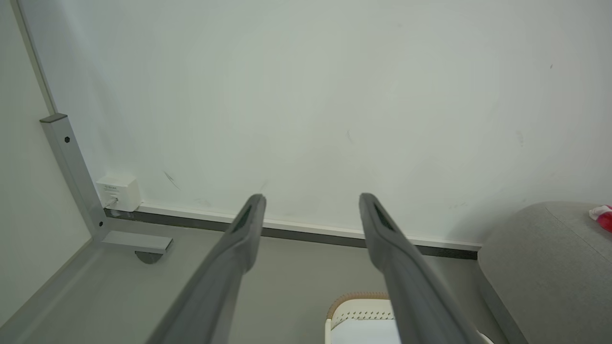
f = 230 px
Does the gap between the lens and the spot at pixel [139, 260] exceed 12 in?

yes

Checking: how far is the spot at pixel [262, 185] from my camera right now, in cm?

65.3 cm

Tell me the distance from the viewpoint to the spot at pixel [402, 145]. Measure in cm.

58.4 cm

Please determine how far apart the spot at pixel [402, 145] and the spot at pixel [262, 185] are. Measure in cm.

38.4 cm

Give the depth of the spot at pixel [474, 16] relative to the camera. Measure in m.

0.439 m

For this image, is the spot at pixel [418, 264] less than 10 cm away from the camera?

yes

